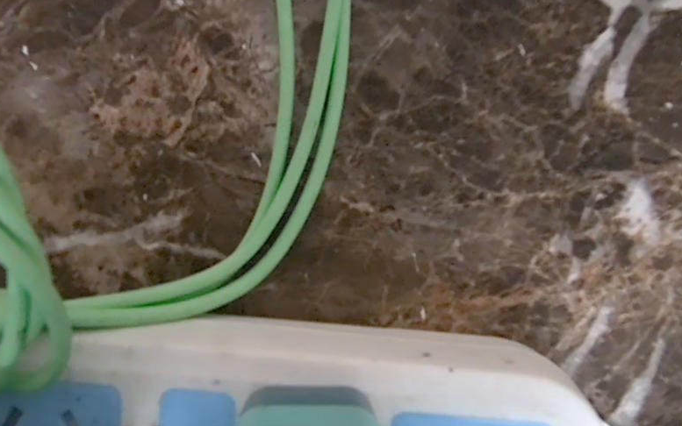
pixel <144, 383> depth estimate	12.1 centimetres.
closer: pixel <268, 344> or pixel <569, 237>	Pixel <268, 344>.
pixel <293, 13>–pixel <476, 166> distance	5.7 centimetres.
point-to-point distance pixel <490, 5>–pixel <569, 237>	5.7 centimetres.
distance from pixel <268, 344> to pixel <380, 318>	3.6 centimetres.
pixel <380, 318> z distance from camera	15.0 centimetres.
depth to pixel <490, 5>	14.6 centimetres.
